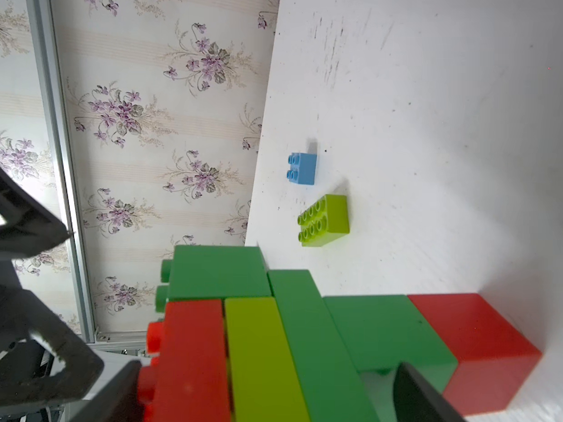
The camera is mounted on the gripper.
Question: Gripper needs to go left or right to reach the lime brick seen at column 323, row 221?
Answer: Right

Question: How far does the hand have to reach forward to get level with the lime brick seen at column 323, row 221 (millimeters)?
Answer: About 157 millimeters

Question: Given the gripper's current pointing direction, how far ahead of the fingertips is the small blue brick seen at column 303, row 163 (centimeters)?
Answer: About 23.7 centimeters

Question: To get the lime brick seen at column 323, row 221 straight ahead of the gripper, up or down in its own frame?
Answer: Down

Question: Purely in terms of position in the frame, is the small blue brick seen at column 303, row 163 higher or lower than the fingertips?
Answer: Higher

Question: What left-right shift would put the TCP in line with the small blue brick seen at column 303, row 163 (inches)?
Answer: 1.4 inches to the right

